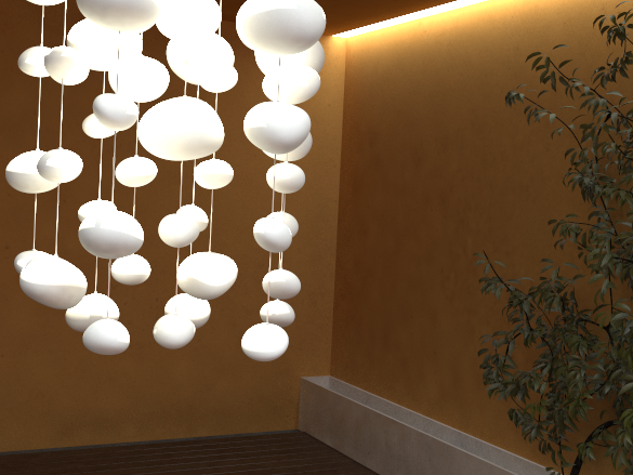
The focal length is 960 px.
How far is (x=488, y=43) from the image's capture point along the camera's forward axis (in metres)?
5.64

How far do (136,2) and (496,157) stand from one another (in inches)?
166

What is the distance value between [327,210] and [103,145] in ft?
5.76

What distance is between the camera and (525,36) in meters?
5.33

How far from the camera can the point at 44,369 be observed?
650cm

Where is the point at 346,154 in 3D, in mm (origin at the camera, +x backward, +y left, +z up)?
(-7262, -231, 631)

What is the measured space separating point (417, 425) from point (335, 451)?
29.4 inches

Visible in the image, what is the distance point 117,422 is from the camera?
6.73 metres

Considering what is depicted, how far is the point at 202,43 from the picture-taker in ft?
6.91

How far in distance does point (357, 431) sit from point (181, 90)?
266 centimetres

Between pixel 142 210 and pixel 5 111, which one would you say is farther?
pixel 142 210

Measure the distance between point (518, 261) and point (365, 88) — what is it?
2227 millimetres

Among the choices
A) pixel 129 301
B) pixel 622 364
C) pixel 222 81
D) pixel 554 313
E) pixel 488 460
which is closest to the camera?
pixel 222 81

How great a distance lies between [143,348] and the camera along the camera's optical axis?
6.78 metres

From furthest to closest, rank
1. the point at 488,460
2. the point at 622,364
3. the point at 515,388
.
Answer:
the point at 488,460 > the point at 515,388 > the point at 622,364

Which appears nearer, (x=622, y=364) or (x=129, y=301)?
(x=622, y=364)

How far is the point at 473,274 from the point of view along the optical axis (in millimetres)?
5731

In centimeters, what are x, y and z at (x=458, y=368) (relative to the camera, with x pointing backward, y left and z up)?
(-585, -87, -80)

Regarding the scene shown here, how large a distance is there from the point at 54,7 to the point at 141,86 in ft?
16.0

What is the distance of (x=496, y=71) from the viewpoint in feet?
18.3

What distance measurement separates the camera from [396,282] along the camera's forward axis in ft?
21.5

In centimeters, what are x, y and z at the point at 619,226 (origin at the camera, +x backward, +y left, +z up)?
(-462, -148, 5)
